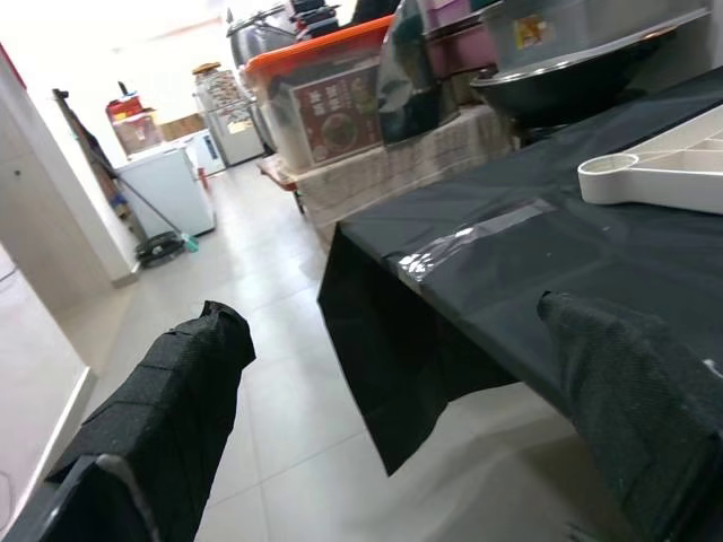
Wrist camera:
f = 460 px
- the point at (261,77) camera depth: 42.8 in
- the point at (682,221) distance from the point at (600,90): 24.5 in
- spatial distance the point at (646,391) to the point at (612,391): 0.3 in
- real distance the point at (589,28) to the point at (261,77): 27.6 in
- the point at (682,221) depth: 15.5 in
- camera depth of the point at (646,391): 2.8 in
